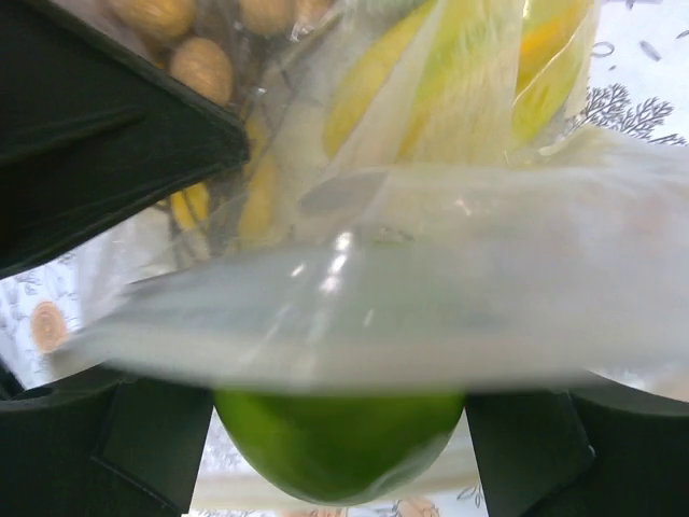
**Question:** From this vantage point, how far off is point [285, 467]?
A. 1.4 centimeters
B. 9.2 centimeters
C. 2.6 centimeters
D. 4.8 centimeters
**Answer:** B

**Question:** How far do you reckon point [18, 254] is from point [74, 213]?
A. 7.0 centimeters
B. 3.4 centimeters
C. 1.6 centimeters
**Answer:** C

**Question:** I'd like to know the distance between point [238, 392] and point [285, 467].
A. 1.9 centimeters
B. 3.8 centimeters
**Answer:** A

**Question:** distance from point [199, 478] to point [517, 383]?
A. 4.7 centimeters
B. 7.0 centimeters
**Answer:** B

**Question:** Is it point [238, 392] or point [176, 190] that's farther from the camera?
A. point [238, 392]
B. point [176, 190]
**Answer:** B

